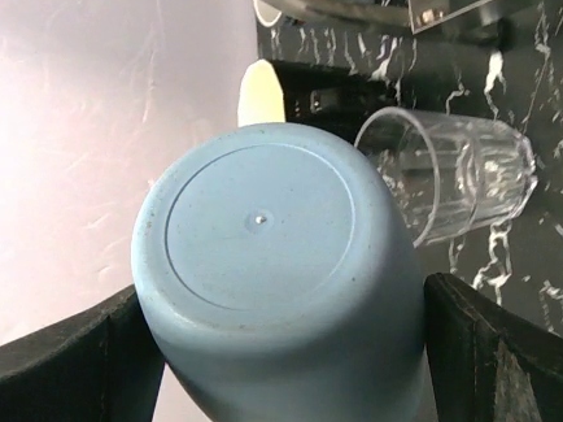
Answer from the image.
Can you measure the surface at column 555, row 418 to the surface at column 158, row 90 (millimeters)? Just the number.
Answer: 644
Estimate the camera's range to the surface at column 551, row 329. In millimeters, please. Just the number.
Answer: 299
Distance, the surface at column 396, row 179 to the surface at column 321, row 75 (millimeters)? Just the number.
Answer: 97
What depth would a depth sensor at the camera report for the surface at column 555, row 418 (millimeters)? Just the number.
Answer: 64
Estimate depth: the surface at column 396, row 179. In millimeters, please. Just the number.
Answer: 346
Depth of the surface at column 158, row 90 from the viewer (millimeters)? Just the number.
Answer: 654
